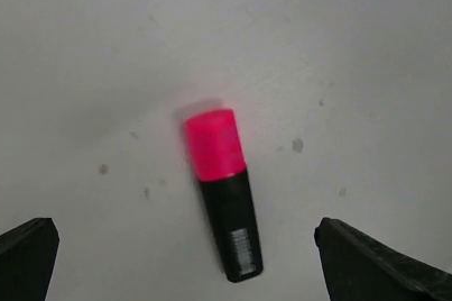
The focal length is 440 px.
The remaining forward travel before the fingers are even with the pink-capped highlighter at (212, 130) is 0.075 metres.
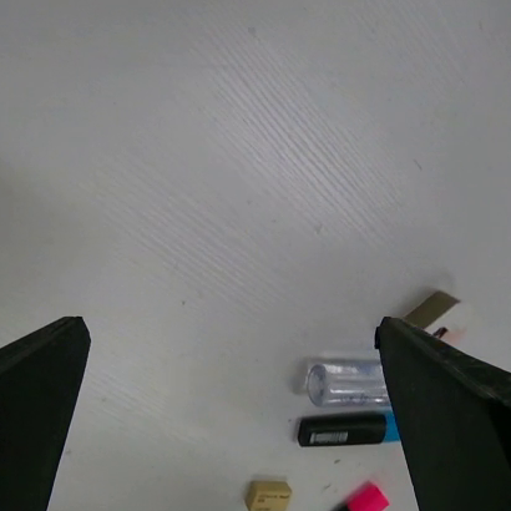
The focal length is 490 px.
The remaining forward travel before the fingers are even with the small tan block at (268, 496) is 0.024 metres.
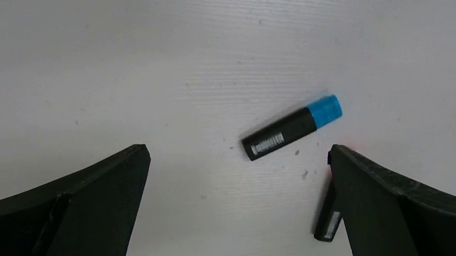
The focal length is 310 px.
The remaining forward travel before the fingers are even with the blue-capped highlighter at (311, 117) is 0.106 metres.
